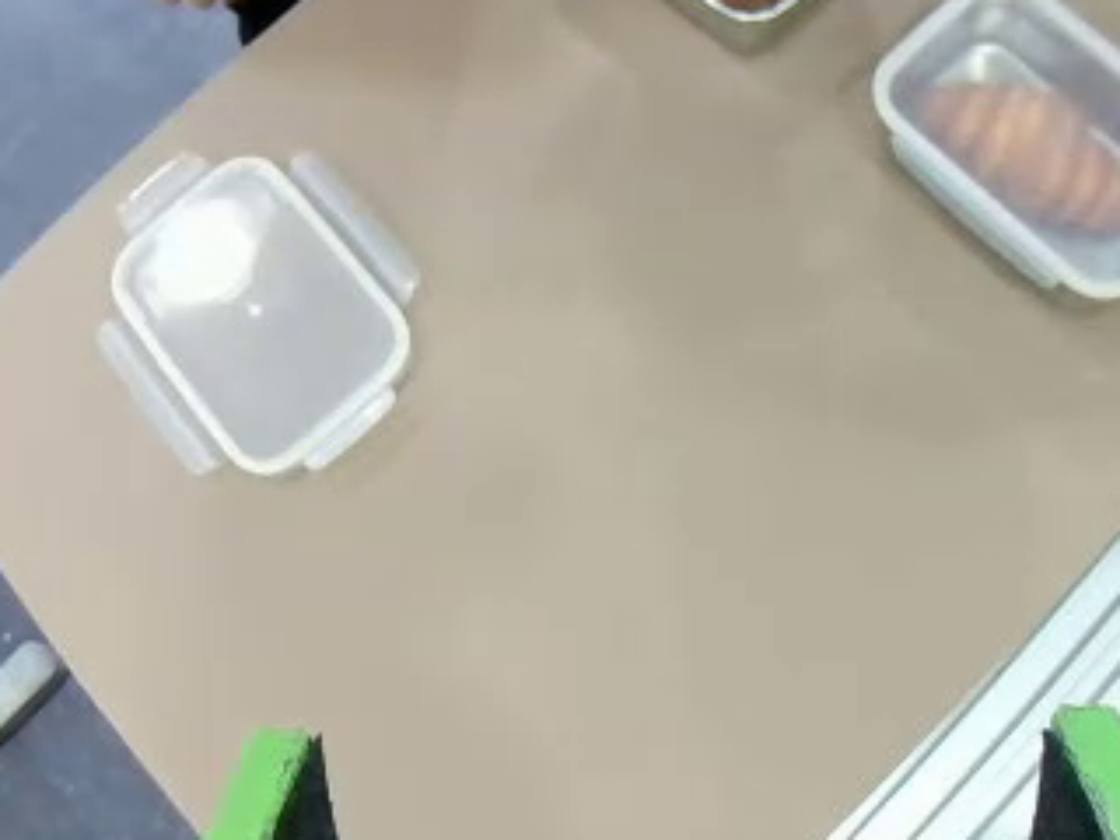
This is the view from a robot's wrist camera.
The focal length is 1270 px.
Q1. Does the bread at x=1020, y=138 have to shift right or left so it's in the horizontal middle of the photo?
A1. left

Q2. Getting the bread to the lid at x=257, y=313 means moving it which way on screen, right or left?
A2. left

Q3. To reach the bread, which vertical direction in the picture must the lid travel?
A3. up

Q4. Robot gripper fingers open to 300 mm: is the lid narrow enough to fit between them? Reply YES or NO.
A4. YES

